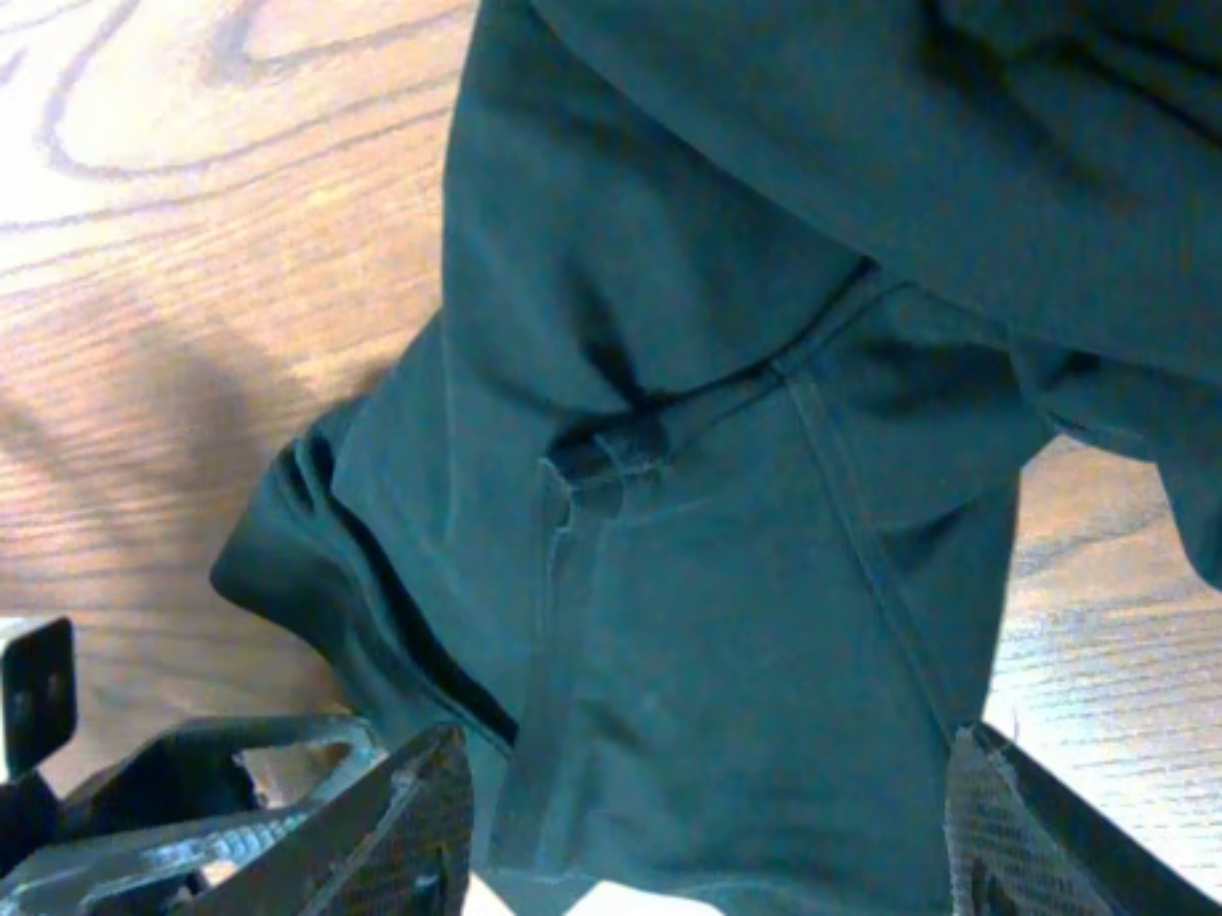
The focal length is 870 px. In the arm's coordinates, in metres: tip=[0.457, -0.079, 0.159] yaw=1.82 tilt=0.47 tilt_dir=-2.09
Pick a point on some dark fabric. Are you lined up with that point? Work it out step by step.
Dark fabric: at (866, 240)
Where the gripper would land: (905, 544)
Gap right in the picture ~ -0.011 m
Gap up in the picture ~ 0.082 m
Picture right, in the arm's axes = (cos(yaw), sin(yaw)) = (cos(1.82), sin(1.82)) = (-0.247, 0.969)
Picture up, in the arm's axes = (-sin(yaw), cos(yaw)) = (-0.969, -0.247)
Move = gap right * picture right + gap up * picture up = -0.011 * (-0.247, 0.969) + 0.082 * (-0.969, -0.247) = (-0.077, -0.031) m
New position = tip + move = (0.457, -0.079) + (-0.077, -0.031) = (0.380, -0.110) m
Length of the move = sqrt((-0.077)**2 + (-0.031)**2) = 0.083 m
Lined up (within 0.02 m)? 0.083 >= 0.02, so no
